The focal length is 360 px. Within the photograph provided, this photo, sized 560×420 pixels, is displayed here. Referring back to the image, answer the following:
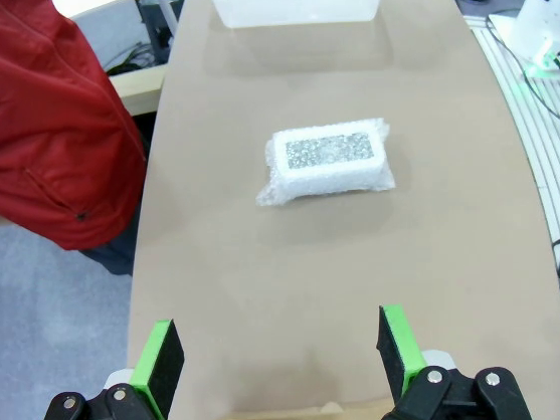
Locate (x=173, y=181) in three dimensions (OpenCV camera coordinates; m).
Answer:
(-0.157, -0.043, 0.522)

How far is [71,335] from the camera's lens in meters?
1.383

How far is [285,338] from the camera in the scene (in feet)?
1.383

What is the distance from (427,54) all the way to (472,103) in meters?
0.126

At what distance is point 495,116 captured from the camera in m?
0.521

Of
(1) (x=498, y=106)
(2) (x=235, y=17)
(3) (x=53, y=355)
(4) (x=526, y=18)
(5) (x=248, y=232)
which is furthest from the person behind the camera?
(3) (x=53, y=355)

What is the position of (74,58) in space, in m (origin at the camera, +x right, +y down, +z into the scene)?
(-0.332, -0.249, 0.493)

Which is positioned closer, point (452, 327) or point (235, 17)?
point (452, 327)

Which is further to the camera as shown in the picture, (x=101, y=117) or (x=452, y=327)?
(x=101, y=117)

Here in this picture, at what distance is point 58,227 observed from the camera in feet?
1.855

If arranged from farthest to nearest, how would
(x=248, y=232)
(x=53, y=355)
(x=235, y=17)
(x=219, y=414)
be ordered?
(x=53, y=355), (x=235, y=17), (x=248, y=232), (x=219, y=414)

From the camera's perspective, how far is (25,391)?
4.189ft

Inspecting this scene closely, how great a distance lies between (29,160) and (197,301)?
322mm

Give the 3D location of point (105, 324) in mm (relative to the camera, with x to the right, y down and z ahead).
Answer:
(-754, 489, 1396)

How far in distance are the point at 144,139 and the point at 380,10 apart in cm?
125.5

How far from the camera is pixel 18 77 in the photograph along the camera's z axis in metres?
0.373

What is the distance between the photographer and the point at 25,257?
1.547 metres

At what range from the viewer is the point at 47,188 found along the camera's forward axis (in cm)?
48.7

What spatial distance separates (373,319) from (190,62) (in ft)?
1.738

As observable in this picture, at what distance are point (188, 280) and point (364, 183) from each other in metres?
0.261

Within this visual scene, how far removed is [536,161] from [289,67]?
539mm

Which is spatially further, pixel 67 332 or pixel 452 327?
pixel 67 332

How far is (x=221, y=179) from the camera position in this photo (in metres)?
0.516
